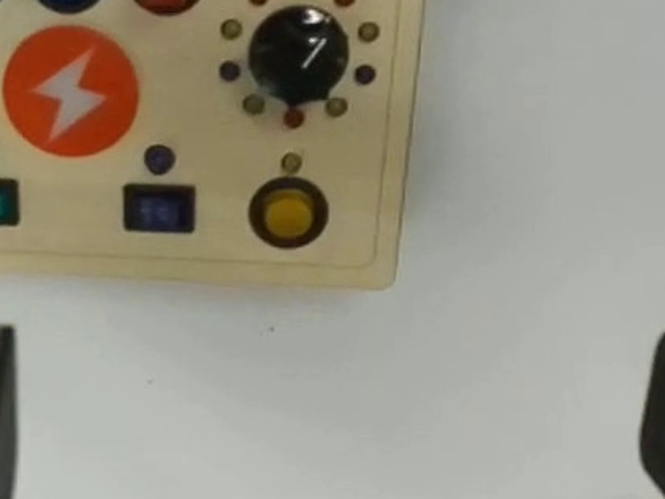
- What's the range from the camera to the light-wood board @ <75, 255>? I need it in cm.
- 35.0 cm.
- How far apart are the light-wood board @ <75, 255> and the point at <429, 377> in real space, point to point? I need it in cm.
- 12.5 cm.
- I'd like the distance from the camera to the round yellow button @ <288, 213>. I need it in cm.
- 34.4 cm.
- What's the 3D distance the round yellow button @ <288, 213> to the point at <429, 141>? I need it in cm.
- 5.0 cm.
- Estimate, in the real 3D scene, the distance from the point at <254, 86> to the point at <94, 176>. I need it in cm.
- 5.5 cm.
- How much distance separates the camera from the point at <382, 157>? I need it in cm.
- 34.0 cm.
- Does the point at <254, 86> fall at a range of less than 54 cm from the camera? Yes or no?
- Yes.
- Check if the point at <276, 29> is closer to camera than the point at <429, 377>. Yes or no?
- Yes.
